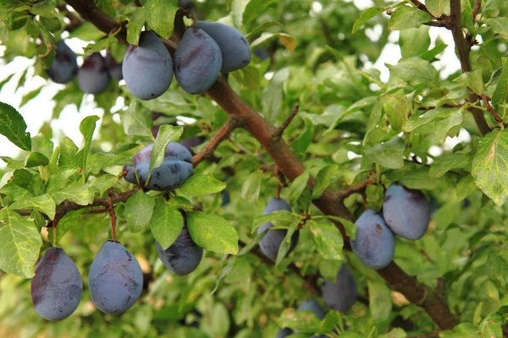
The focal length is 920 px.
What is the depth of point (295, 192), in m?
0.684
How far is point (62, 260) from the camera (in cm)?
58.3
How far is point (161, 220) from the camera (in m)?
0.605
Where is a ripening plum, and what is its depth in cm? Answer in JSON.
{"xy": [56, 286], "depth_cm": 57.4}
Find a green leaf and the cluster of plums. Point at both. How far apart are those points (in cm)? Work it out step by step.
Green leaf: pixel (86, 139), depth ~ 60.3 cm
Cluster of plums: pixel (188, 60), depth ~ 62.8 cm
Gap across the image ~ 8.5 cm
Depth gap = 62.8 - 60.3 = 2.5 cm
Total distance = sqrt(gap across the image**2 + depth gap**2) = sqrt(8.5**2 + 2.5**2) = 8.9 cm
